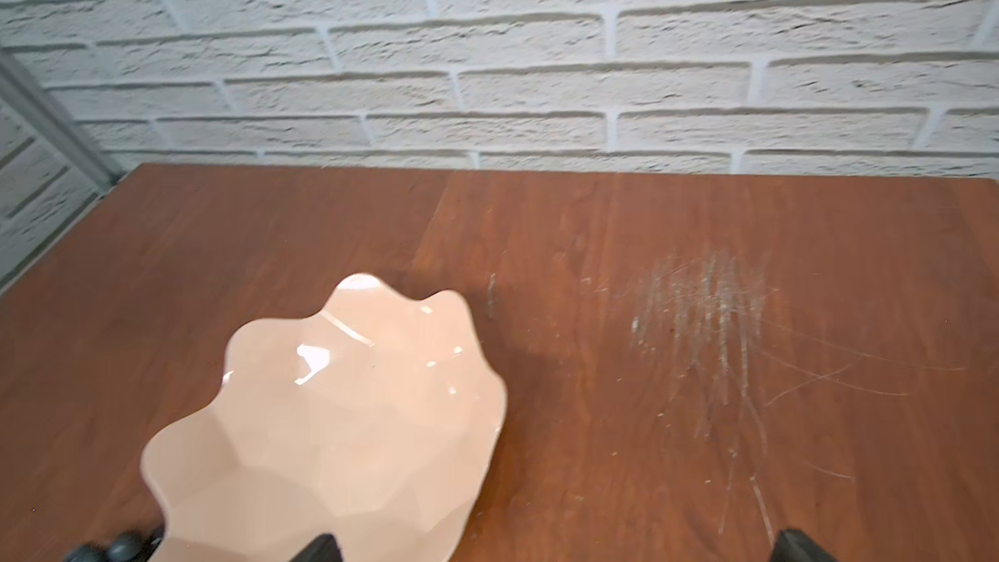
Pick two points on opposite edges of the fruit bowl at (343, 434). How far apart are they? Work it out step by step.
Physical span ≈ 24.5 cm
Edges: (150, 440), (487, 469)
Apparent span = √((487 − 150)² + (469 − 440)²) = 338 px
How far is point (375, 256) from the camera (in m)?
0.495
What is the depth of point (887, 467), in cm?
31.2
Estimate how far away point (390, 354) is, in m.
0.386
